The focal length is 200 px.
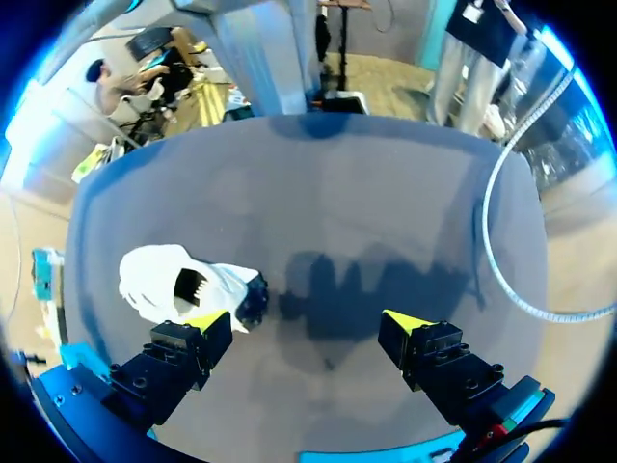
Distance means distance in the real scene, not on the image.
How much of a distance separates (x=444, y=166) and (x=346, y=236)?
23.6 centimetres

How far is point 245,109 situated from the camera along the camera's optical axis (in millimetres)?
911

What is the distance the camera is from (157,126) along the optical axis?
1426mm

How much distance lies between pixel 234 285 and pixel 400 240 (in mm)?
235

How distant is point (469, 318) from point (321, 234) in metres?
0.293

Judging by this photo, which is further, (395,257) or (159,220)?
(159,220)

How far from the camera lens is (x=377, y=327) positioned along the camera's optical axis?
257 millimetres

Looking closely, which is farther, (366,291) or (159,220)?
(159,220)

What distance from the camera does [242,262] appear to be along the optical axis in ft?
0.970

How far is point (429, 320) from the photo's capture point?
0.249m

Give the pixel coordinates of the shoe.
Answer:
(184, 284)

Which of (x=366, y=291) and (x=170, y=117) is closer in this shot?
(x=366, y=291)

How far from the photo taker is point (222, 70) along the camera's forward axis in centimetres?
127.0

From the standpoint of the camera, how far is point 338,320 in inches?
10.44

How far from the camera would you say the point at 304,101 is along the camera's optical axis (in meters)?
0.674

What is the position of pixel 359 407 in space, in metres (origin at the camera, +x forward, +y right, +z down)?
(0.229, 0.082, 0.269)

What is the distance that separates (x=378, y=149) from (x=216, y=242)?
1.023 ft

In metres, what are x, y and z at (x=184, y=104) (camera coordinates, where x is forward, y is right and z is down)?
(1.484, -1.256, -1.349)
